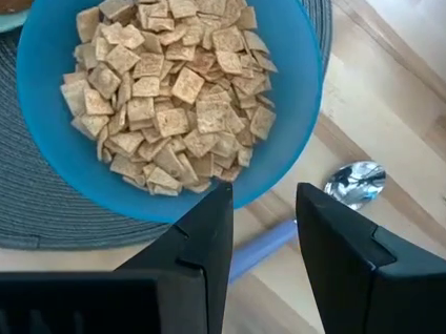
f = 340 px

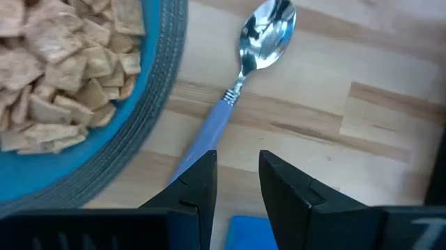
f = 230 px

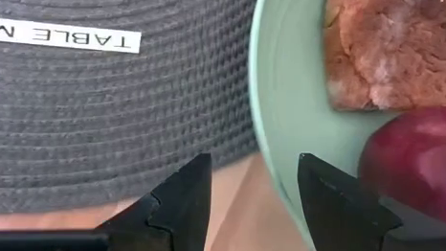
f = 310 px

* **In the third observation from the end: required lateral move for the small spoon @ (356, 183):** right
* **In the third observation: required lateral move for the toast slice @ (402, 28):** right
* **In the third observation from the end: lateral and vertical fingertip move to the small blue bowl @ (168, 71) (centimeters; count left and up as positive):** (+6.1, +2.1)
